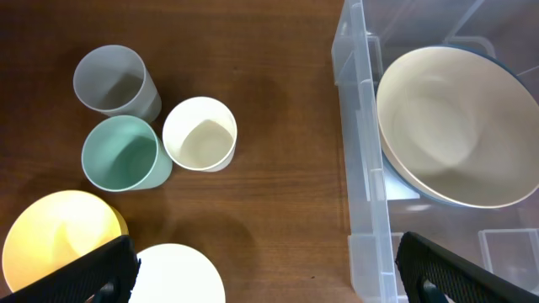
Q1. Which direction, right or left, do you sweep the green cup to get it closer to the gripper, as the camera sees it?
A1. right

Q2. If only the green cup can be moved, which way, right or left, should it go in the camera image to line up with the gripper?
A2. right

